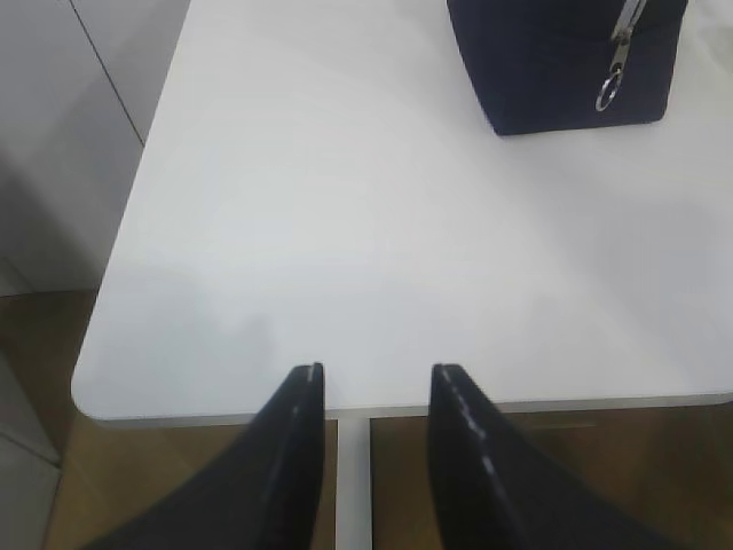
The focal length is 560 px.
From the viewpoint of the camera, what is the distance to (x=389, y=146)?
18.30 inches

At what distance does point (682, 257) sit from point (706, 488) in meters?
0.777

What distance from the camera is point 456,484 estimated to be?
91 millimetres

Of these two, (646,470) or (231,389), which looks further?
(646,470)

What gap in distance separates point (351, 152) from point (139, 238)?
177 mm

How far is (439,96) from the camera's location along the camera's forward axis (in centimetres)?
50.0

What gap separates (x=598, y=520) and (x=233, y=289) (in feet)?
1.121

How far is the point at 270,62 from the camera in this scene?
544 mm

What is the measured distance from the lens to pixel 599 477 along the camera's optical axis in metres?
0.979

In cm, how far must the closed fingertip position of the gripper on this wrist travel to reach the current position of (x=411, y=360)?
23.0

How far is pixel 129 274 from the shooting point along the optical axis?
400mm

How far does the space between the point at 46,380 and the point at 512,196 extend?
106.9 centimetres

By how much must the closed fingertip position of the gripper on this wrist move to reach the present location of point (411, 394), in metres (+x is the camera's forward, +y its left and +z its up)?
(0.213, -0.025, -0.050)

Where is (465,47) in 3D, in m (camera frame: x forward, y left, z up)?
(0.489, -0.086, 0.180)

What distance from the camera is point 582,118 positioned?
17.24 inches

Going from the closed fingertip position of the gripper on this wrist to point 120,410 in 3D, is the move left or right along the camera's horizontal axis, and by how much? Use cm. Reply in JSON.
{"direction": "left", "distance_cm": 14.8}

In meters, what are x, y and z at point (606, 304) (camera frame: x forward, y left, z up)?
(0.362, -0.154, -0.030)

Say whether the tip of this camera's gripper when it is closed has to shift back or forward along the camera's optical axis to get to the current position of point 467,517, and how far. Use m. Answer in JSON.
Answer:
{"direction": "back", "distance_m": 0.036}

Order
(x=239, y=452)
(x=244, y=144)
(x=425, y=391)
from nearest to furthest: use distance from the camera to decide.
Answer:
(x=239, y=452), (x=425, y=391), (x=244, y=144)

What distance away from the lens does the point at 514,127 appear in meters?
0.445

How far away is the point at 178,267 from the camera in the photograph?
15.78 inches

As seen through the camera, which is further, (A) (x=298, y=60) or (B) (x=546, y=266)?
(A) (x=298, y=60)

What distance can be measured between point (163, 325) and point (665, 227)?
1.148ft

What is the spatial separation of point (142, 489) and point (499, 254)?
0.865 m

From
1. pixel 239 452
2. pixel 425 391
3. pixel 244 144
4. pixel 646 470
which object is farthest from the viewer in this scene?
pixel 646 470

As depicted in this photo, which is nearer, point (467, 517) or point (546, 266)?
point (467, 517)

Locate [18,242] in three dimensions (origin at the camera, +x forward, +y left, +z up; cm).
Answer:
(111.7, 68.2, 2.8)
